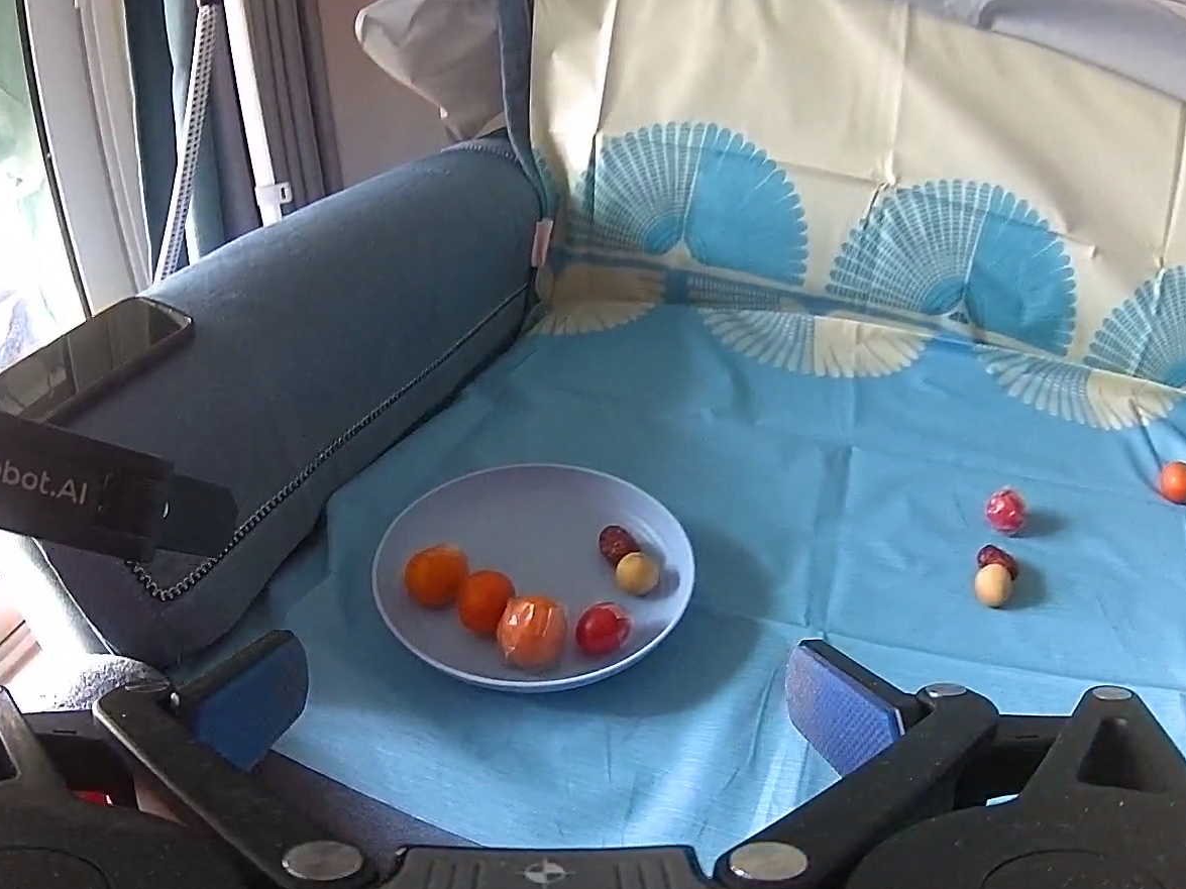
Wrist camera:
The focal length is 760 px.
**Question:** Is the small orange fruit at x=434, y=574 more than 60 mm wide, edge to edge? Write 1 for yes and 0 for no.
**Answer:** 0

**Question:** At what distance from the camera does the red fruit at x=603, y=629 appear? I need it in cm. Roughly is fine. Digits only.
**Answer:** 41

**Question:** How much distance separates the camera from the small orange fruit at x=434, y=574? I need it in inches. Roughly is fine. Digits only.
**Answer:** 18

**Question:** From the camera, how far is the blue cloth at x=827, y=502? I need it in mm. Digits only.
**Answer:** 533

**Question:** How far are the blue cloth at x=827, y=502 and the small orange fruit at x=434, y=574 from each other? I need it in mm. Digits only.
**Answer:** 290

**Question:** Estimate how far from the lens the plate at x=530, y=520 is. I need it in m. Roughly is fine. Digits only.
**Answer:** 0.52

